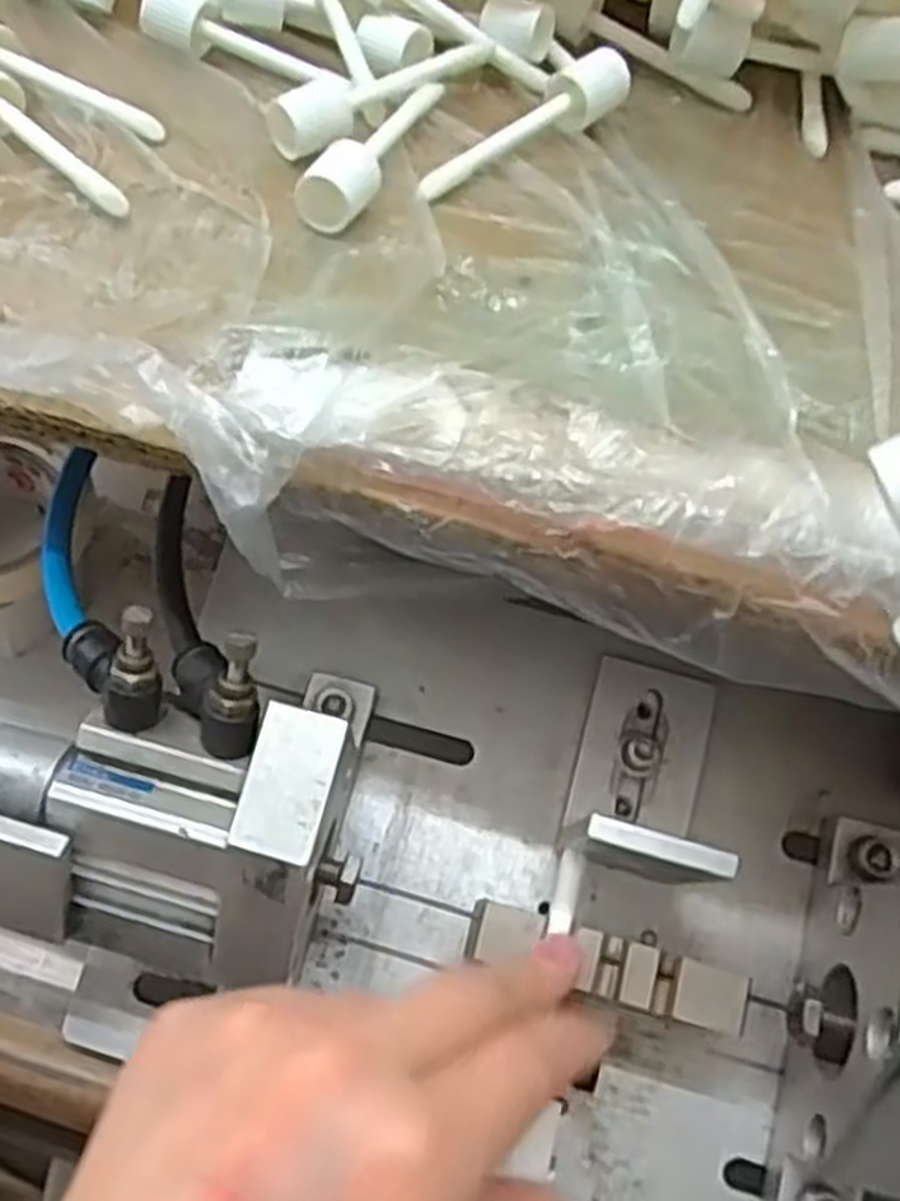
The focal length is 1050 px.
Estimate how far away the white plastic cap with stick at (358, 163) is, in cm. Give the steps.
Opposite edges: (438, 82), (303, 223)
Real size ≈ 5.8 cm
Size in pixels = sqrt((438 - 303)^2 + (223 - 82)^2) = 195 px
Distance from the camera = focal length * real size / size in pixels = 1050 * 5.8 / 195 = 31.2 cm
